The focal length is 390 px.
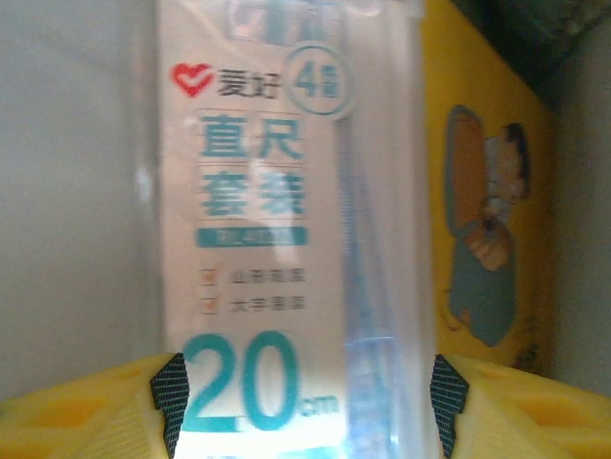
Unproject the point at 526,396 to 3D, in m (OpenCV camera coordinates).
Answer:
(0.041, 0.031, 0.071)

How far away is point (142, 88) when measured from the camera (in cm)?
12.2

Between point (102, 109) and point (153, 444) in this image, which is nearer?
point (153, 444)

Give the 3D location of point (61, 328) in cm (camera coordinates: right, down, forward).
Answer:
(-6.9, 2.8, 10.8)

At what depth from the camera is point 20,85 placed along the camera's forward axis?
0.104 metres

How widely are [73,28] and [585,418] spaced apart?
152mm

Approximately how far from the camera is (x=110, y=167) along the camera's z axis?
11.8cm

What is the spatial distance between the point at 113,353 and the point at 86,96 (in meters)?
0.078

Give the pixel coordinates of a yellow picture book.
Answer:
(486,220)

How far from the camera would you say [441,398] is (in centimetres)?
9.0

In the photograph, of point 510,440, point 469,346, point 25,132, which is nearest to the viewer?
point 510,440

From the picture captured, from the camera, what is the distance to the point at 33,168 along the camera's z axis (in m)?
0.105

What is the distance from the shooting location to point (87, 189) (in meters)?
0.113

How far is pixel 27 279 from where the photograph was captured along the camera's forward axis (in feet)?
0.337

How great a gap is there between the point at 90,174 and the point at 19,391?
6.1 cm

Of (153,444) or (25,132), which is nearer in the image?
(153,444)

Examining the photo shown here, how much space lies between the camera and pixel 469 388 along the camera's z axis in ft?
0.248

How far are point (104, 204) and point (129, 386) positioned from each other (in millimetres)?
64

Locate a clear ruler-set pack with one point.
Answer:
(286, 210)
